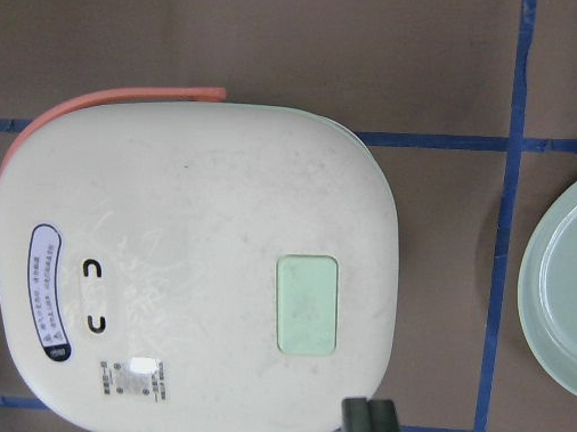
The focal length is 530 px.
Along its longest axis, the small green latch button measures 4.5 cm.
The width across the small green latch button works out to 2.5 cm.
